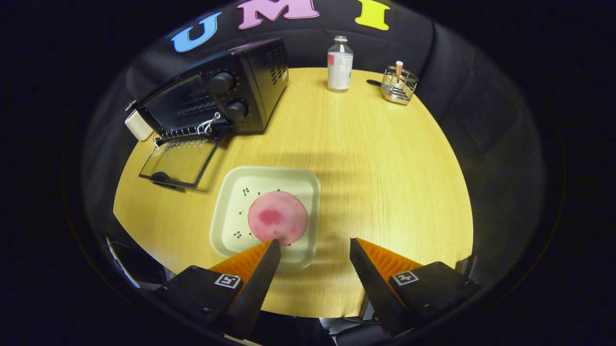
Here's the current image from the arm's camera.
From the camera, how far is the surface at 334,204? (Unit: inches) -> The surface at 334,204 sits about 8.0 inches away.
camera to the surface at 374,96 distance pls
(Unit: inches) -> Approximately 13.5 inches.
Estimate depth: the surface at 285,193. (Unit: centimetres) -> About 21.6 centimetres.
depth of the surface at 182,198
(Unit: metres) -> Its depth is about 0.237 metres.
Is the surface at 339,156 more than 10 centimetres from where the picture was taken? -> Yes.
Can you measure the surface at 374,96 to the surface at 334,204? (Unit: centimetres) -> About 35.2 centimetres apart.
